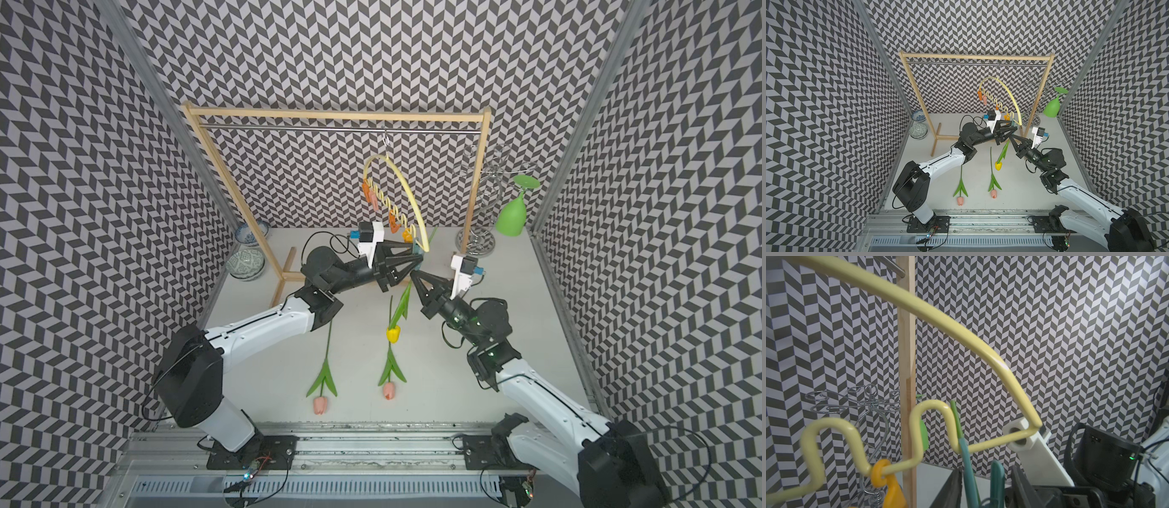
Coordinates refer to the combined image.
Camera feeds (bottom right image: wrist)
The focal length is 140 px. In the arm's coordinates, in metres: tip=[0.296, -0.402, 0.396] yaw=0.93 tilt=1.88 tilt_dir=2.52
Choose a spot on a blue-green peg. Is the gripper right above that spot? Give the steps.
Blue-green peg: pixel (967, 463)
Going straight down, the gripper lands at: (979, 471)
Error right in the image: about -0.008 m
Error up in the image: about -0.008 m (as if seen from straight overhead; perspective puts the point's pixel above the landing spot)
Image right, in the arm's axes = (cos(yaw), sin(yaw)) = (cos(0.93), sin(0.93)) = (0.598, 0.802)
Image up, in the arm's axes = (-sin(yaw), cos(yaw)) = (-0.802, 0.598)
Move = error right * image right + error up * image up = -0.008 * (0.598, 0.802) + (-0.008) * (-0.802, 0.598) = (0.002, -0.011) m
New position = tip + move = (0.296, -0.402) + (0.002, -0.011) = (0.298, -0.413) m
Distance to move = sqrt(0.002^2 + (-0.011)^2) = 0.011 m
Lined up (within 0.02 m)? 0.011 < 0.02, so yes
